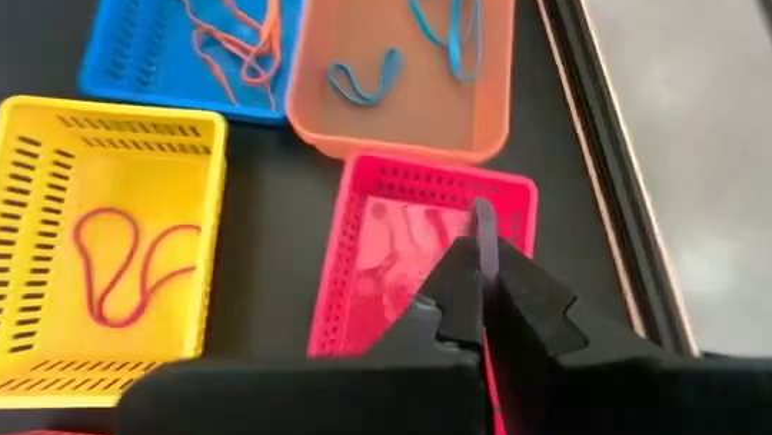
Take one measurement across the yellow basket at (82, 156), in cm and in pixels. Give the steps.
Actual span ≈ 15.2 cm
Edges: (80, 404), (106, 105)
Span in pixels = √((106 − 80)² + (404 − 105)²) = 300 px
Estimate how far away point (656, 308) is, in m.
0.320
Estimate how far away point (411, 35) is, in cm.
34.9
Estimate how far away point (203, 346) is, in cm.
28.5
